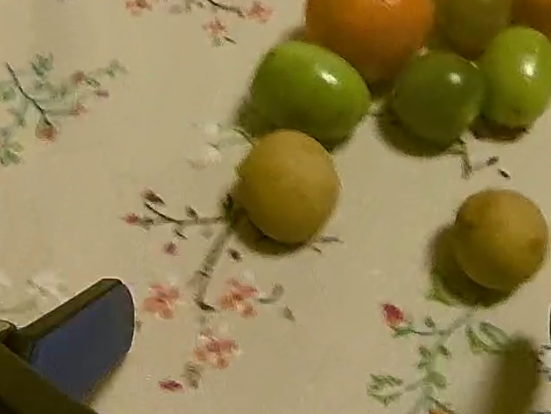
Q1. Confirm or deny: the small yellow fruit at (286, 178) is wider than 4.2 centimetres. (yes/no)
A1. no

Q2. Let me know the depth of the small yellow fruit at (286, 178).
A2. about 16.2 centimetres

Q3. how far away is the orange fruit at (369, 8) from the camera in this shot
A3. about 19.0 centimetres

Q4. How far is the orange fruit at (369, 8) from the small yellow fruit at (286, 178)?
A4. about 6.0 centimetres

